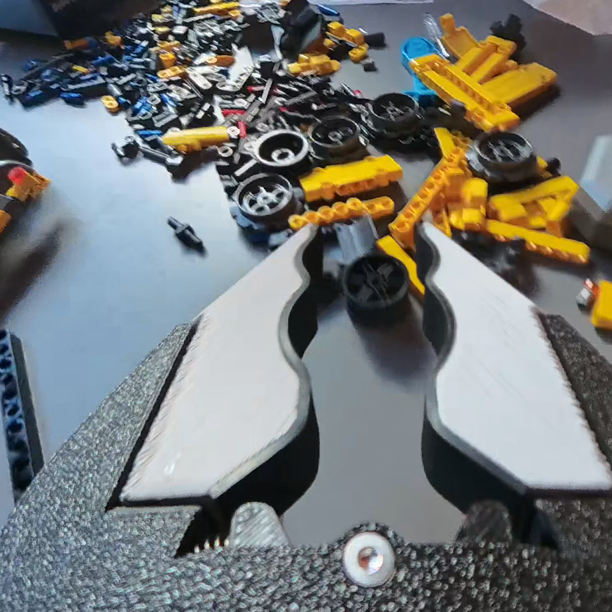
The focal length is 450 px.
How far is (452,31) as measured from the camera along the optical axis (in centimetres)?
30.8

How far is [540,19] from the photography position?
0.325m

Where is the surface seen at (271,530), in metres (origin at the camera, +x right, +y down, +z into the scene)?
(-0.003, 0.028, 0.061)

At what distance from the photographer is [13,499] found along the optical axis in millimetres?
186

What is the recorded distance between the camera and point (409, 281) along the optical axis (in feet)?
0.632

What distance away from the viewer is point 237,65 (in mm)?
340

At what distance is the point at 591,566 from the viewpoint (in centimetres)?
5.2

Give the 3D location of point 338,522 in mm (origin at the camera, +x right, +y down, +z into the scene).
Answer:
(15, 77, 167)

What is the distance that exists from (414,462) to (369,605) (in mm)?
129

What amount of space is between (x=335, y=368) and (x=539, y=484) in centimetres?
13.8

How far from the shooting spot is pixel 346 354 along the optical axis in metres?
0.201

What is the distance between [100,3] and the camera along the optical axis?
1.311 ft

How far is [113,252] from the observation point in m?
0.255

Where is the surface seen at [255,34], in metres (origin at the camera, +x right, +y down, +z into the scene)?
(-0.034, -0.212, 0.340)
